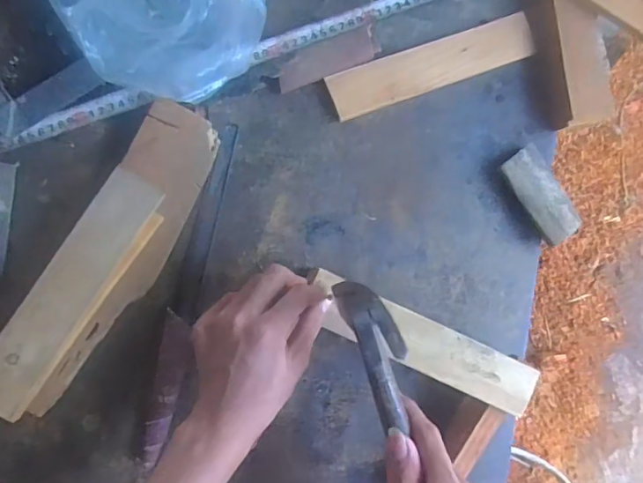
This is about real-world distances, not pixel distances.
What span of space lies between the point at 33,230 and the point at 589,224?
1.269 meters

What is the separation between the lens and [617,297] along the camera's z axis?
1.295m

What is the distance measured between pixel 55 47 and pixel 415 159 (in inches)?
14.67

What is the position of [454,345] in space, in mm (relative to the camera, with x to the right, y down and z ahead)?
(121, 96, 451)

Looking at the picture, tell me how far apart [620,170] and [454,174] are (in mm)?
1019

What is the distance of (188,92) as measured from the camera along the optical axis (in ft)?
1.468

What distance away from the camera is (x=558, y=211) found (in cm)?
50.4

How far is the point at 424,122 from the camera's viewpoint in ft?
1.704

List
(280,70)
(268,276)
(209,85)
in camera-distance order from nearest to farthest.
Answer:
(268,276), (209,85), (280,70)

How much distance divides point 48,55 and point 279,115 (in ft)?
0.747

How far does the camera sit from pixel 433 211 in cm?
51.7

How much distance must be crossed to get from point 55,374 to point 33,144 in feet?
0.719

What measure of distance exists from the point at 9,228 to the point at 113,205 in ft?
0.377

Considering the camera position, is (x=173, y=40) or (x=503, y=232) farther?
(x=503, y=232)

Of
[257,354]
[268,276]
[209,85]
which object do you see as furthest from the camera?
[209,85]

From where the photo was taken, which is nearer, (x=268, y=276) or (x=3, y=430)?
(x=268, y=276)

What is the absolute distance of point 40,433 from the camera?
460 mm

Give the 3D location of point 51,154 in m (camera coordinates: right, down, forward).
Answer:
(-0.264, -0.085, 0.482)

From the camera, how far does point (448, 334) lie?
45.2cm

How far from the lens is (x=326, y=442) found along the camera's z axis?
49.3 centimetres

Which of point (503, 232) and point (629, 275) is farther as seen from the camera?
point (629, 275)

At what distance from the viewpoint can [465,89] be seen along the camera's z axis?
1.736ft

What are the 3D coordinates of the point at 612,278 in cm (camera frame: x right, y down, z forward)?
(76.6, 9.9, 129.7)
